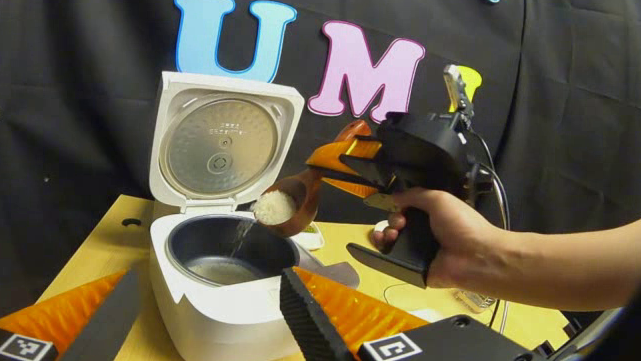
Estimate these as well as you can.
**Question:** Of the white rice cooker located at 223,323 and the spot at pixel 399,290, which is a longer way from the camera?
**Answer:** It's the spot at pixel 399,290.

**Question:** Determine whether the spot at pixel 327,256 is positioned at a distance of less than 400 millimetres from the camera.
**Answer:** No.

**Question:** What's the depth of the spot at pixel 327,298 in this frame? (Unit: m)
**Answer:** 0.129 metres from the camera.

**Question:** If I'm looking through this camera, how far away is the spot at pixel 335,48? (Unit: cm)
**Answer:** 84.4 centimetres from the camera.

